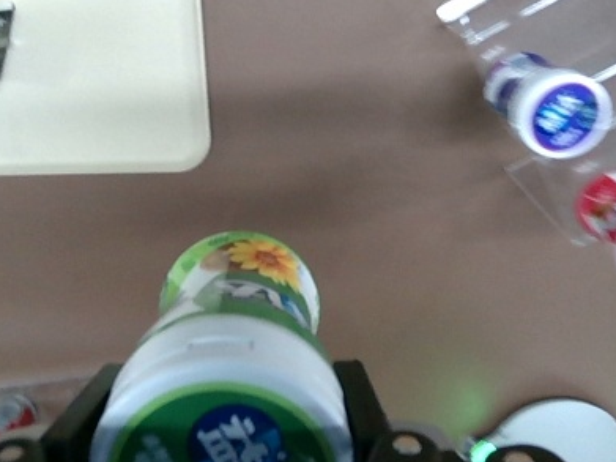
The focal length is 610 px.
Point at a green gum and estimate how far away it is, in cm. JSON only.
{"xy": [226, 423], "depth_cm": 11.7}
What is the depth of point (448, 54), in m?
0.530
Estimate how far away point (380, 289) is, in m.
0.614
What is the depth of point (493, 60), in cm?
53.1
